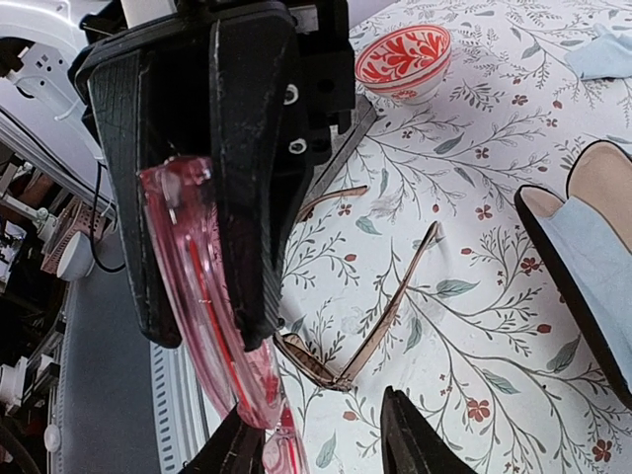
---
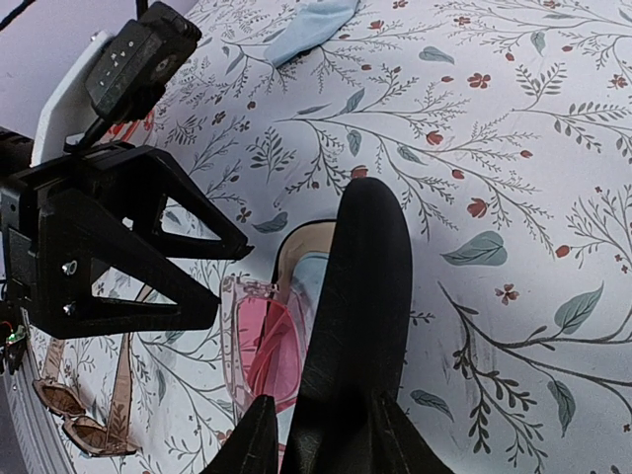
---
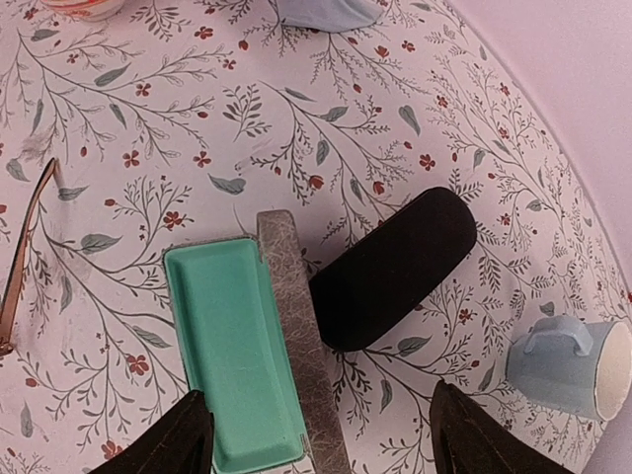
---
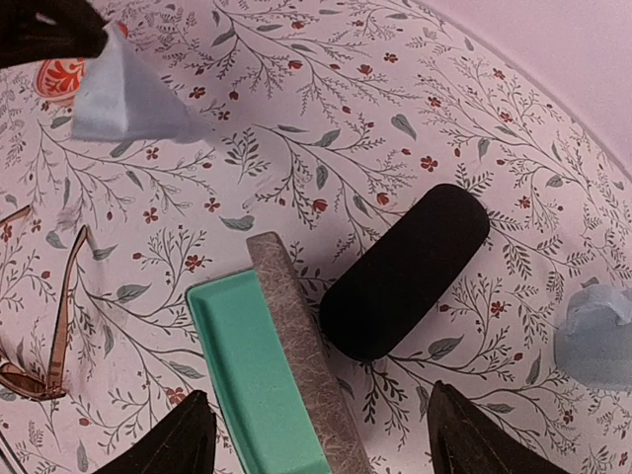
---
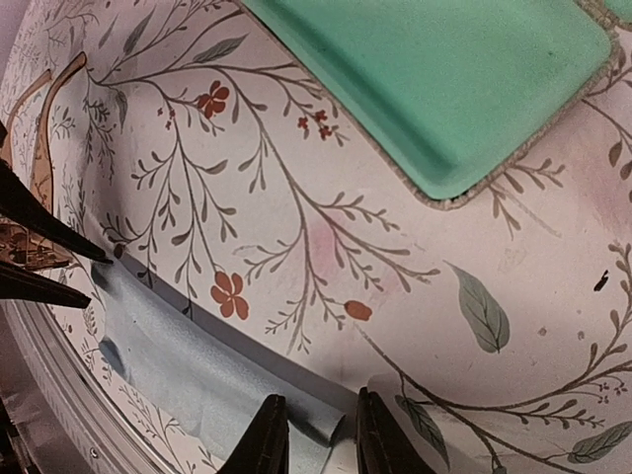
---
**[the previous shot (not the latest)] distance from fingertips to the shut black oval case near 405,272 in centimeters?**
14.1

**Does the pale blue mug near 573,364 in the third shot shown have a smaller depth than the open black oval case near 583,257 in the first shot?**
No.

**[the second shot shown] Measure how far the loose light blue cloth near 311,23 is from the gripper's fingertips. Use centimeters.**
33.6

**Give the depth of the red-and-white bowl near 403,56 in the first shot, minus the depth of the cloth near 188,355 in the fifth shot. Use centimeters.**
23.2

